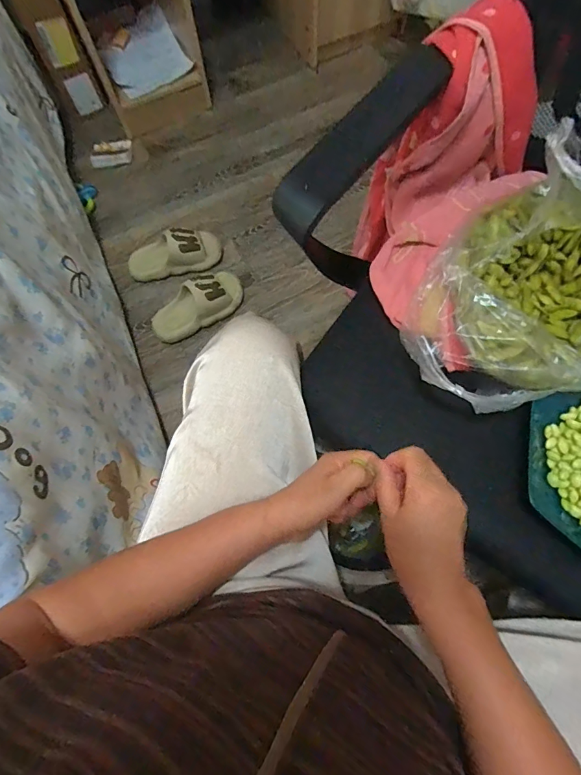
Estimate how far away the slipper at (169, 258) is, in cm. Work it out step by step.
Opposite edges: (127, 262), (221, 244)
Actual size across the view ≈ 23.9 cm
Size in the image = √((221 − 127)² + (262 − 244)²) = 96 px
Focal length ≈ 410 px
Depth = focal length × actual size ÷ size in the image = 410 × 23.9 ÷ 96 = 102.1 cm
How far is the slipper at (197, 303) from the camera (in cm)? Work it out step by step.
Opposite edges: (151, 327), (240, 282)
Actual size across the view ≈ 24.1 cm
Size in the image = √((240 − 151)² + (327 − 282)²) = 100 px
Depth = focal length × actual size ÷ size in the image = 410 × 24.1 ÷ 100 = 98.8 cm
